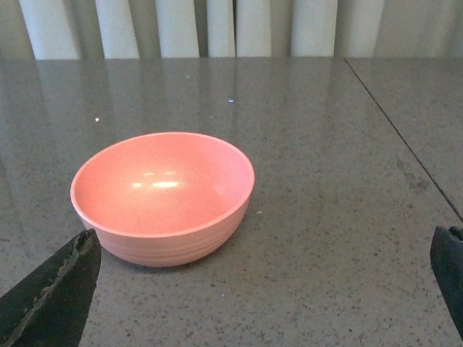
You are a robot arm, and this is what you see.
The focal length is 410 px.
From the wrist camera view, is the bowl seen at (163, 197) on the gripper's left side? Yep.
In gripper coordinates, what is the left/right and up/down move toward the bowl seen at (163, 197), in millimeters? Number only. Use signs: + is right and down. (-59, 152)
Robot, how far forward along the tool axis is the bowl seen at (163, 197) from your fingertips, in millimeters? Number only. 216
